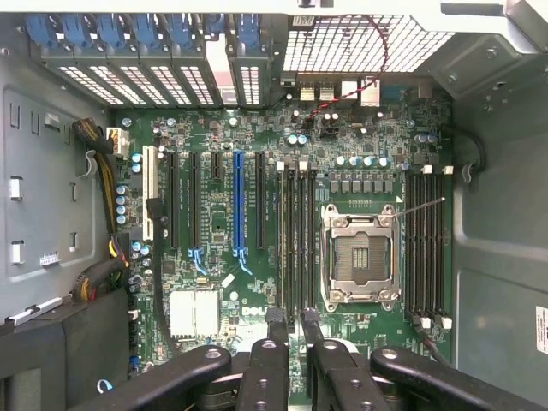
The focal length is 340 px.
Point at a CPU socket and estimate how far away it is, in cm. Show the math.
Location: (360, 243)
Edges: (359, 214), (360, 303)
Size in the image = √((360 - 359)² + (303 - 214)²) = 89 px
Real size ≈ 8.4 cm
Distance from the camera = focal length × real size / size in the image = 340 × 8.4 / 89 = 32.1 cm
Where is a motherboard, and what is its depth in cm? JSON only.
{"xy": [288, 200], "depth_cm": 32.0}
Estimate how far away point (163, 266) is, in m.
0.318
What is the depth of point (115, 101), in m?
0.297
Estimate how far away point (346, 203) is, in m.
0.323
